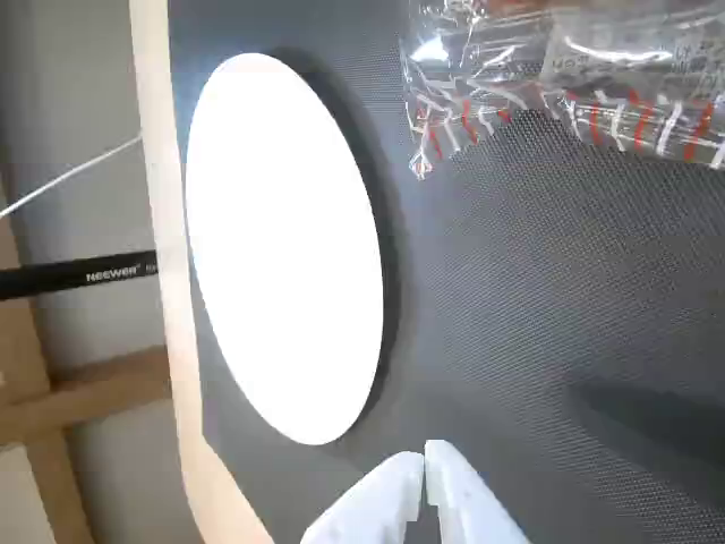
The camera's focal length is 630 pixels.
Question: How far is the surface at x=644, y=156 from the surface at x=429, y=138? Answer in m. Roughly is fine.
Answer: 0.06 m

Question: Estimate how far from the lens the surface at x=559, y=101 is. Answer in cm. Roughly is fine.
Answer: 13 cm

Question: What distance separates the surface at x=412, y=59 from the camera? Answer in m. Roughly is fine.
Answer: 0.15 m

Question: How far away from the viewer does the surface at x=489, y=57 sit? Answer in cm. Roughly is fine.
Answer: 14 cm

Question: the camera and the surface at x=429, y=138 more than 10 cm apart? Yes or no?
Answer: yes

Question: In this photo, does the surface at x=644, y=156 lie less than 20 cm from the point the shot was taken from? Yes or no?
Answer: yes

